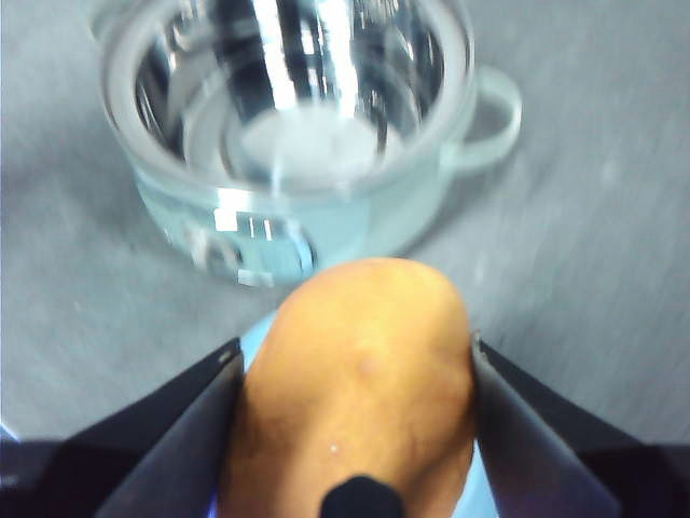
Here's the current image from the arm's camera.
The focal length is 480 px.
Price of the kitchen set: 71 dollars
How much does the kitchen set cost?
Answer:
71 dollars
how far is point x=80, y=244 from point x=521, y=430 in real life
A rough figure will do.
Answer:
16 inches
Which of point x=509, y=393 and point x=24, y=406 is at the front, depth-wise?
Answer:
Point x=509, y=393
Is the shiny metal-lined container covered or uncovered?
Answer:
Uncovered, with its top open
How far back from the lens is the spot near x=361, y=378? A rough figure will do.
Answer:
4 inches
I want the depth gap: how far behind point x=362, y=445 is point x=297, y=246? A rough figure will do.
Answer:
8 inches
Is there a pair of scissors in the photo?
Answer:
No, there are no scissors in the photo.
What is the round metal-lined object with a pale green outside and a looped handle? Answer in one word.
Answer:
Pot
